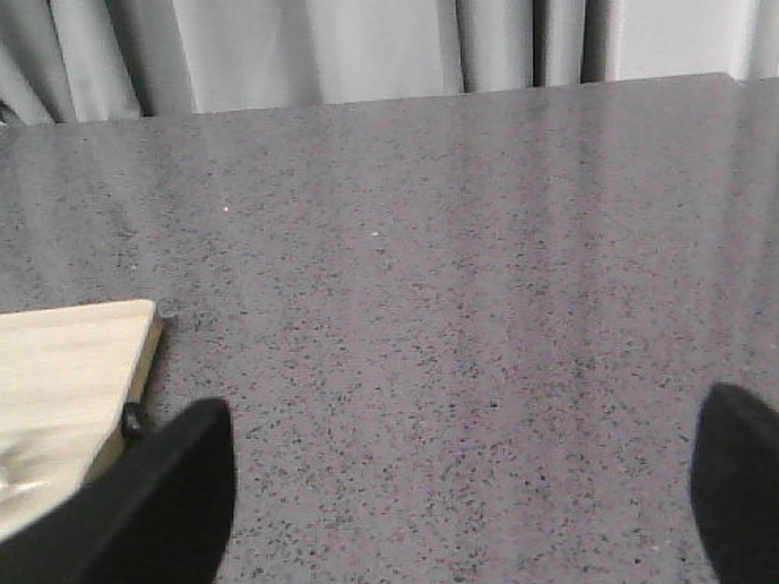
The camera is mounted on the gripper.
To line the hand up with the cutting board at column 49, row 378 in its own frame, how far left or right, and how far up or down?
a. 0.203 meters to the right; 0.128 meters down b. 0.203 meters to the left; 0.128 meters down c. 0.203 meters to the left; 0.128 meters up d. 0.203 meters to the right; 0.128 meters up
b. 0.203 meters to the left; 0.128 meters down
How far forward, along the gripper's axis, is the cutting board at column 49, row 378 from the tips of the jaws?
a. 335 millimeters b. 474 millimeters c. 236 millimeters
c. 236 millimeters
